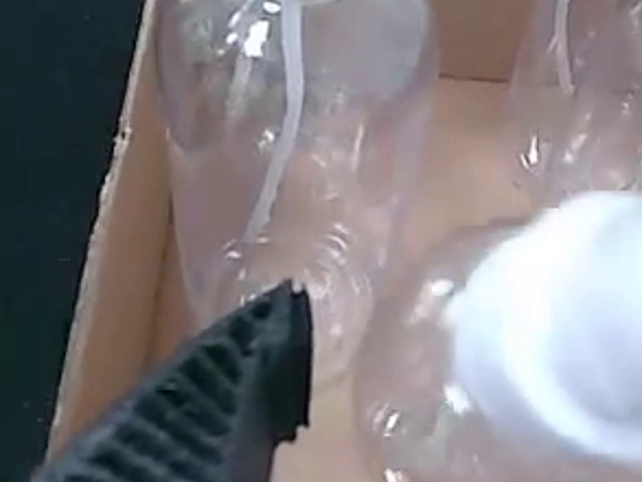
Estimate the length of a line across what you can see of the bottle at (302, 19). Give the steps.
Actual size ≈ 3.7 cm
Edges: (168, 14), (431, 24)
Apparent size = √((431 − 168)² + (24 − 14)²) = 263 px
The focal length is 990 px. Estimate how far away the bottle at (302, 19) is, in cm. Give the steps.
Depth = focal length × actual size ÷ apparent size = 990 × 3.7 ÷ 263 = 13.9 cm
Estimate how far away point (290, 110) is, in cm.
14.0
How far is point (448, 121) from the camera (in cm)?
25.3
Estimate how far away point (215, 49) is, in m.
0.134
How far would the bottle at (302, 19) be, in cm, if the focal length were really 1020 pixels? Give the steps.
Depth = focal length × actual size ÷ apparent size = 1020 × 3.7 ÷ 263 = 14.3 cm
